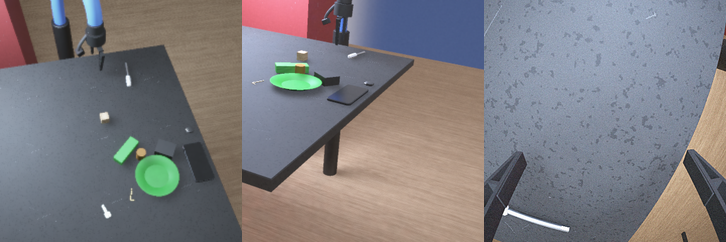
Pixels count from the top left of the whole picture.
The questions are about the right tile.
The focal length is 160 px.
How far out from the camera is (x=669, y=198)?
1500mm

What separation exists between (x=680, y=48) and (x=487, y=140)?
0.168 metres

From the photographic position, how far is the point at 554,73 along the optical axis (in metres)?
0.095

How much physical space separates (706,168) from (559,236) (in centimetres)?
22.8

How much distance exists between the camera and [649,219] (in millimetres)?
1693

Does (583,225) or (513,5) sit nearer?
(513,5)

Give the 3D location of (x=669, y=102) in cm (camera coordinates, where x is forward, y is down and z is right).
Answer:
(10.3, -1.2, 4.3)

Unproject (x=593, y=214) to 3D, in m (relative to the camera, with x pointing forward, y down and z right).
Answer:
(0.161, 0.105, -0.013)

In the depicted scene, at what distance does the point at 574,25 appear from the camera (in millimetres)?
82

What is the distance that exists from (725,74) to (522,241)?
4.507ft

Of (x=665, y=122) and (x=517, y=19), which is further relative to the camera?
(x=665, y=122)

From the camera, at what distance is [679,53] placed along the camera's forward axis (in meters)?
0.088

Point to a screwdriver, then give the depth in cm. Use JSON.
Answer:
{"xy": [534, 219], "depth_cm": 15.7}

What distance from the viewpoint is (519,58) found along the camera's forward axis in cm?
9.0

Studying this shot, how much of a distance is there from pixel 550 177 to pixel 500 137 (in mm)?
56

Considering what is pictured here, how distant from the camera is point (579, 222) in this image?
0.564 feet

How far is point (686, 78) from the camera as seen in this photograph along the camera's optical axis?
9.5cm

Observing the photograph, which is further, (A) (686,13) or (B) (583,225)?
(B) (583,225)
